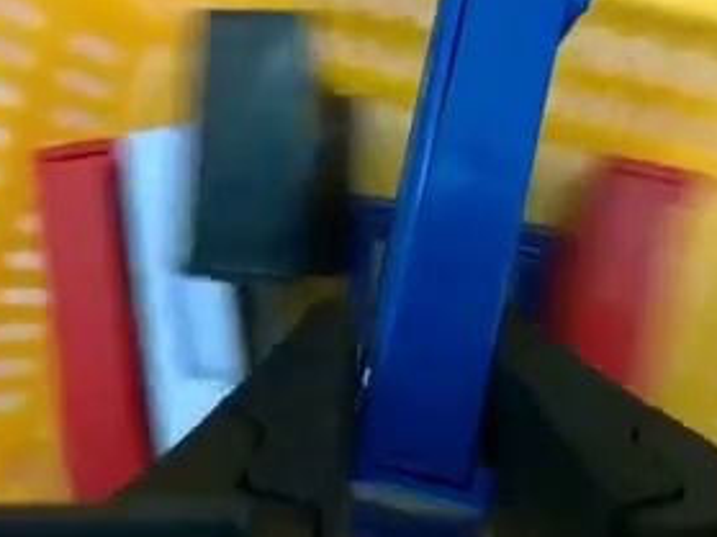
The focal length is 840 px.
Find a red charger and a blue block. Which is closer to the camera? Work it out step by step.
Red charger: pixel (91, 301), depth ≈ 13.4 cm
Blue block: pixel (515, 1), depth ≈ 9.1 cm
Comparison: 9.1 < 13.4
Closer: blue block
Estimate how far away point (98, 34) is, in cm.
15.3
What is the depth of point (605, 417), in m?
0.073
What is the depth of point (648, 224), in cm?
12.3
